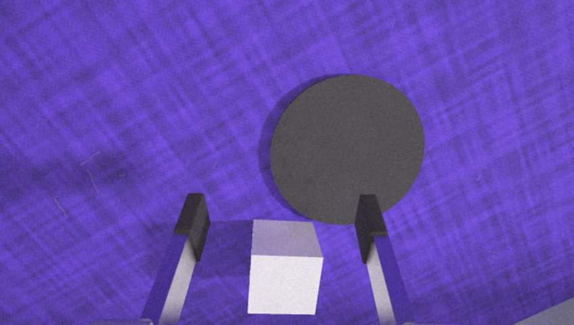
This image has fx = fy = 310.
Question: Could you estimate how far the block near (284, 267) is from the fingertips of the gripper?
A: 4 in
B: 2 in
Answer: B

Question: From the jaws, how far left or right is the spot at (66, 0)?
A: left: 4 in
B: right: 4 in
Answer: A

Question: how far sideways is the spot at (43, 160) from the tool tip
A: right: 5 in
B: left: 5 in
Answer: B

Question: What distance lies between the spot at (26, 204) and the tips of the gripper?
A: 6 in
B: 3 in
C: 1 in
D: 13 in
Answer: A

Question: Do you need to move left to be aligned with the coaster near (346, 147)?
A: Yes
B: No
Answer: B

